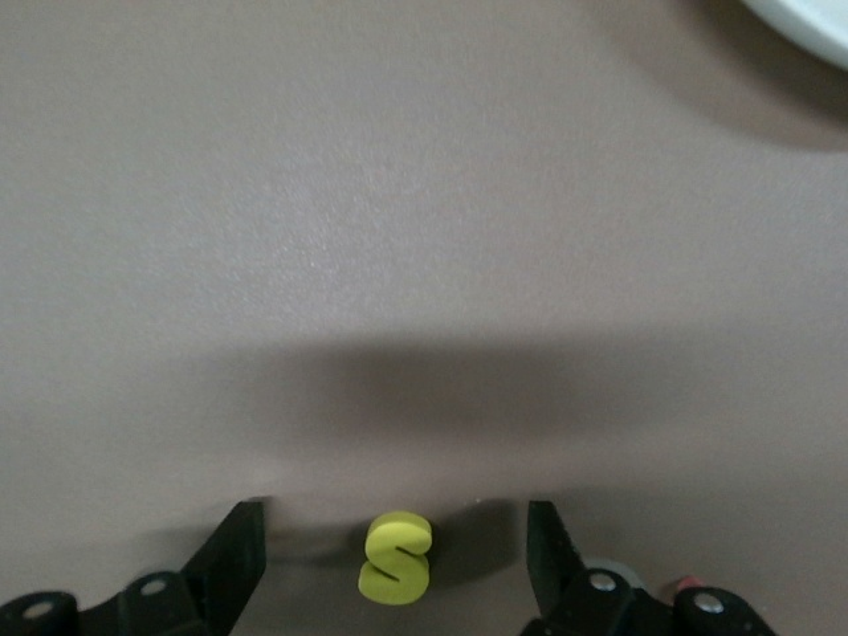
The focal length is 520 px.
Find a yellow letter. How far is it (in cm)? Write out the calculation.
Pixel: (395, 559)
Opposite edges: (392, 605), (398, 511)
Apparent size = sqrt((398 - 392)**2 + (605 - 511)**2) = 94 px
True size ~ 2.7 cm
Depth = focal length * true size / apparent size = 520 * 2.7 / 94 = 14.9 cm
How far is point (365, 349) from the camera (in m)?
0.16
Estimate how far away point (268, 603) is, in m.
0.16
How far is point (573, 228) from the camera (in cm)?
15.8
